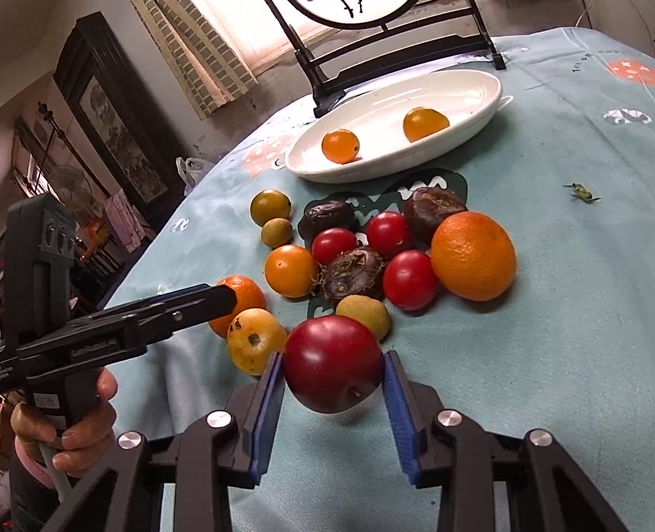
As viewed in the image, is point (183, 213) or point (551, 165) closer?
point (551, 165)

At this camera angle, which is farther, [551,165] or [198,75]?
[198,75]

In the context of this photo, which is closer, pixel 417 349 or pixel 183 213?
pixel 417 349

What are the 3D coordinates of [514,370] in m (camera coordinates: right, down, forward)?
(0.079, 0.043, 0.109)

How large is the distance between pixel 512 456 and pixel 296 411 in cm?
11.4

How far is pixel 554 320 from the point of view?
11.2 centimetres

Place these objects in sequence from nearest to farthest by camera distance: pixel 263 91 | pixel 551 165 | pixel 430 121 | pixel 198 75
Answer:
pixel 551 165, pixel 430 121, pixel 198 75, pixel 263 91

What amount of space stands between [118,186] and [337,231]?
212.7cm

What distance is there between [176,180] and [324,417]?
1.681 metres

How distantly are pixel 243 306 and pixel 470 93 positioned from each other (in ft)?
1.100

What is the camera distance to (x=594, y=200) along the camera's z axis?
0.447ft

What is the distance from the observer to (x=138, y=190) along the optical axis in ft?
5.478

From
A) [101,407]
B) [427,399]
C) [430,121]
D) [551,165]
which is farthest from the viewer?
[430,121]

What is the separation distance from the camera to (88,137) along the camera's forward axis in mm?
1456

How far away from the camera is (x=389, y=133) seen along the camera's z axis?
12.94 inches

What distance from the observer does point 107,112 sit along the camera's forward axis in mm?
1276

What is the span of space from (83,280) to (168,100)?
2.682 metres

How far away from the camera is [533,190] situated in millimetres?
170

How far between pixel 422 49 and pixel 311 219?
0.467 m

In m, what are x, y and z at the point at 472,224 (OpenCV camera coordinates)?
(0.066, -0.020, 0.131)

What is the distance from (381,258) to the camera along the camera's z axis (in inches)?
7.16

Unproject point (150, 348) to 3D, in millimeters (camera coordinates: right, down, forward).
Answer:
(-179, 81, 270)

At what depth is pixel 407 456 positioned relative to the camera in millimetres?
71
